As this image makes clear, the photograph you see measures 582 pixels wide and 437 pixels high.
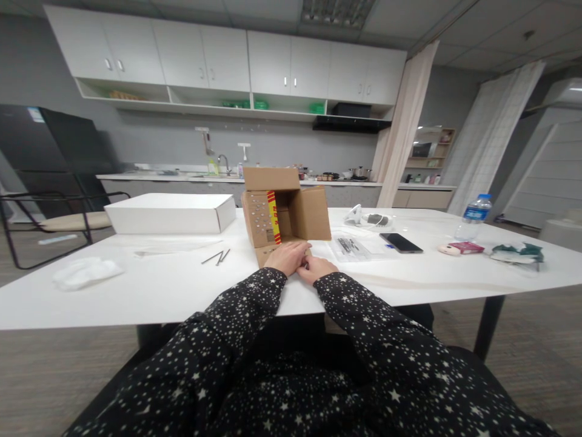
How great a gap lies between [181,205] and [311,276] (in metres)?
0.580

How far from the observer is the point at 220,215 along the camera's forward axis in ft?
2.415

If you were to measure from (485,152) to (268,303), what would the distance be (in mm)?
3325

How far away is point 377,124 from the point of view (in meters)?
2.221

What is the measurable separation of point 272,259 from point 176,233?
0.508m

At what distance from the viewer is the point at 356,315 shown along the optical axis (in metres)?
0.291

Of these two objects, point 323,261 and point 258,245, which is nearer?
point 323,261

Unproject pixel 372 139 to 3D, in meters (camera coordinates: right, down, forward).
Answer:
(1.147, -1.471, 2.591)

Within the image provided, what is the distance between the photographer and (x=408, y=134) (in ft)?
6.396

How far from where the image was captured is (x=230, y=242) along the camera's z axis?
666 millimetres

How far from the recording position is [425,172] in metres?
3.035

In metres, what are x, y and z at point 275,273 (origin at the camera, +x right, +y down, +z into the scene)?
(-0.030, 0.154, 0.399)

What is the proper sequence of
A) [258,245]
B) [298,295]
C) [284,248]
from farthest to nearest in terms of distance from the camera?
[258,245], [284,248], [298,295]

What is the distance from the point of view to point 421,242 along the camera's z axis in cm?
62.7

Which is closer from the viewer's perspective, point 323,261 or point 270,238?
point 323,261

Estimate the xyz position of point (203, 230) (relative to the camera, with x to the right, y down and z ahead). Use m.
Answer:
(-0.311, 0.061, 0.730)

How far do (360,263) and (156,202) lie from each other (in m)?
0.764

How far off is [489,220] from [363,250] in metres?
4.890

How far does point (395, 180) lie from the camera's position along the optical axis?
219.4cm

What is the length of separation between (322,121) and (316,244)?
2201 millimetres

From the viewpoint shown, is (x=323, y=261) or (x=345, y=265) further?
(x=345, y=265)

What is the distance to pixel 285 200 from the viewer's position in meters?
0.691

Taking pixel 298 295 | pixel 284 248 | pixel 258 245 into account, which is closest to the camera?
pixel 298 295
